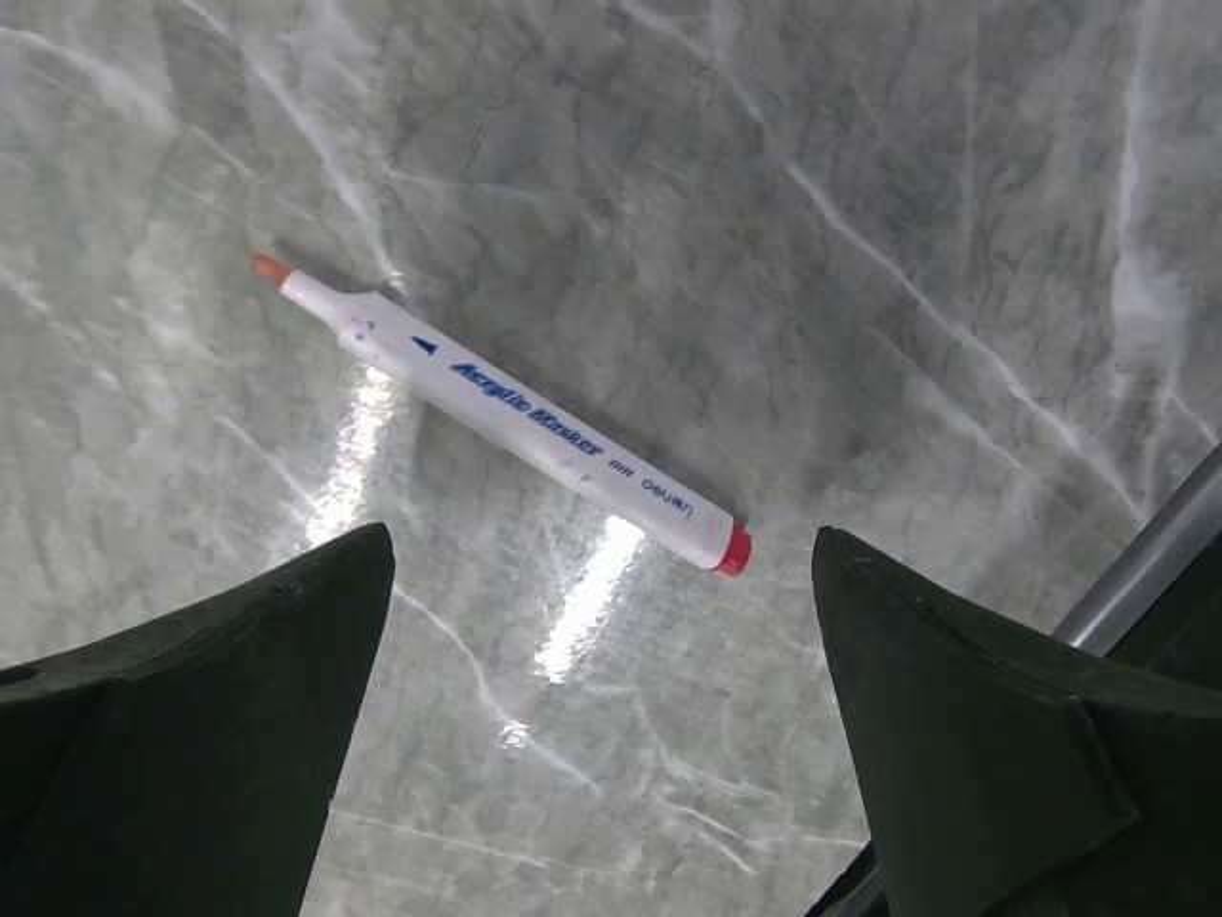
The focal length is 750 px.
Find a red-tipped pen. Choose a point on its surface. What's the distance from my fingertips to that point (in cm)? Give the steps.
Where the fingertips would meet: pixel (598, 549), depth ≈ 14.9 cm
Red-tipped pen: pixel (501, 409), depth ≈ 14.5 cm
Ahead = object depth − fingertip depth = 14.5 − 14.9 = -0.4 cm
Right of the fingertips ≈ -1.9 cm
Down from the fingertips ≈ -2.7 cm
Distance = √(ahead² + right² + down²) = √((-0.4)² + (-1.9)² + (-2.7)²) = 3.3 cm
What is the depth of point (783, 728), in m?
0.19
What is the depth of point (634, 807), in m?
0.20
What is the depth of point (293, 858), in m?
0.11
